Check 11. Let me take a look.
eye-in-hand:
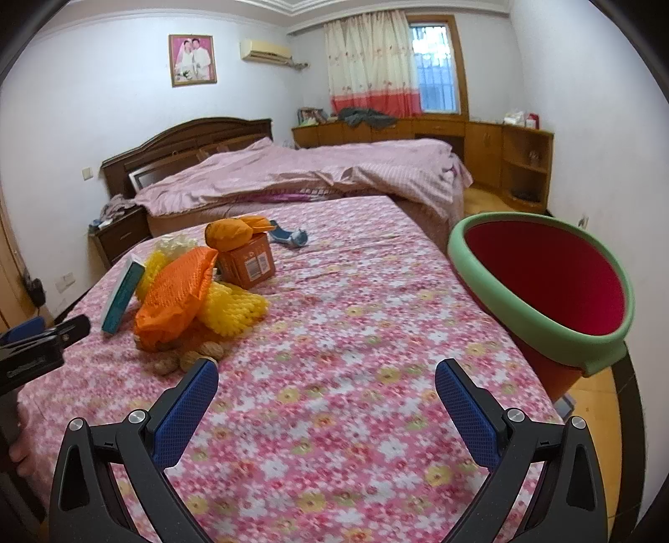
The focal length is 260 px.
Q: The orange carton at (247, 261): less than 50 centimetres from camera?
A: yes
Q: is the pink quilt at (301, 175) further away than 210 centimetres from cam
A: no
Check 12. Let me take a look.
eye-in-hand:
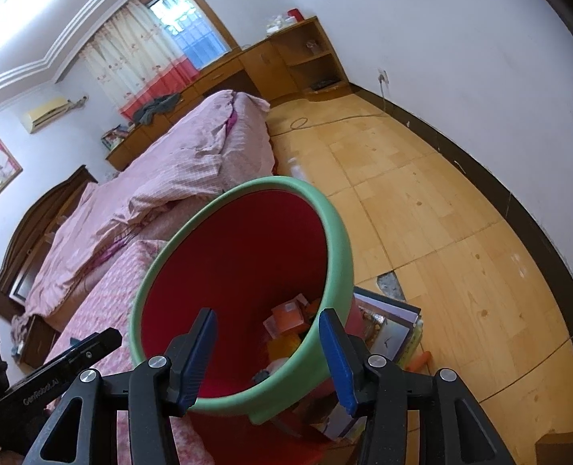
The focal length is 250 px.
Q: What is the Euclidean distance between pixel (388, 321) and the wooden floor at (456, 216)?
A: They're about 65.1 centimetres apart.
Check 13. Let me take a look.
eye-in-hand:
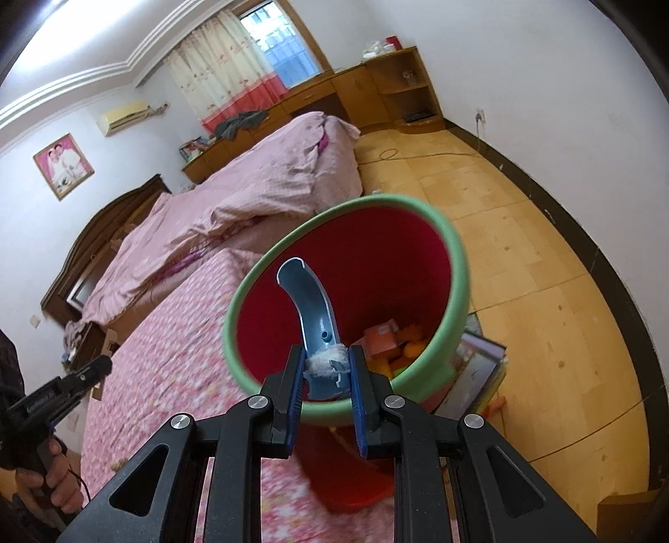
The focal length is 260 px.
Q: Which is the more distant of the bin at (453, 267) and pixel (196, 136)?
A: That's pixel (196, 136).
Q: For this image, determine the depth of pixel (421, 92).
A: Pixel (421, 92) sits about 177.1 centimetres away.
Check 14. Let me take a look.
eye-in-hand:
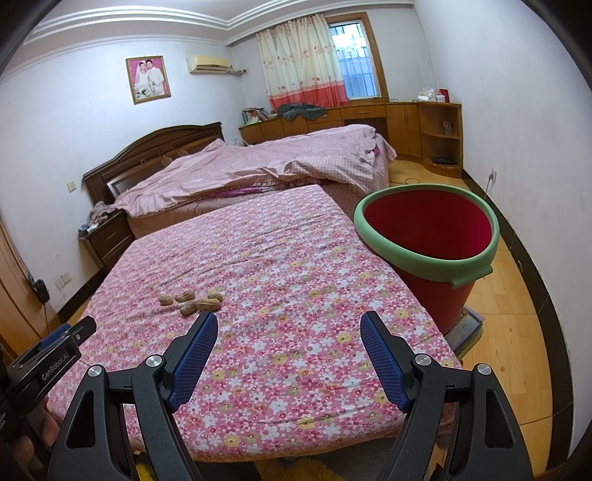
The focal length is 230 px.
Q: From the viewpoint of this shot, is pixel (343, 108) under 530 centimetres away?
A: yes
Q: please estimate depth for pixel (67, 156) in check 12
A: Somewhere near 210.7 centimetres.
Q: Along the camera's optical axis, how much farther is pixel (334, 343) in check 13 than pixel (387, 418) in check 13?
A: My estimate is 4.7 centimetres.
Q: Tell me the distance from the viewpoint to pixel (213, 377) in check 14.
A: About 18.4 centimetres.
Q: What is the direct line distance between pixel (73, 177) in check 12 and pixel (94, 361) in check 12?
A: That's roughly 316.6 centimetres.
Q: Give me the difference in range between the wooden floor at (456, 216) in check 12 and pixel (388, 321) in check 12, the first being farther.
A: Estimated 40.7 centimetres.
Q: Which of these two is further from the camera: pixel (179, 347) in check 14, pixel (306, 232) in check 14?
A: My answer is pixel (306, 232) in check 14.
